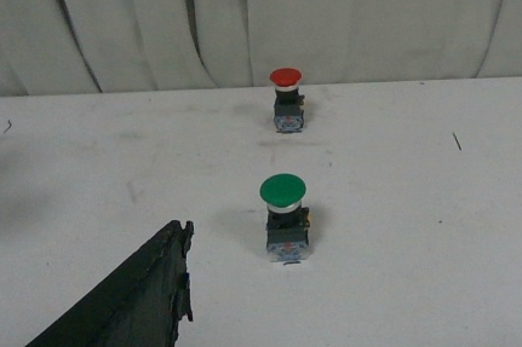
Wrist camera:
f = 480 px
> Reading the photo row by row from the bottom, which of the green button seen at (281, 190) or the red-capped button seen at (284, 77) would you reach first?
the green button
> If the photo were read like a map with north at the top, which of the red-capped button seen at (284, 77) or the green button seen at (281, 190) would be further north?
the red-capped button
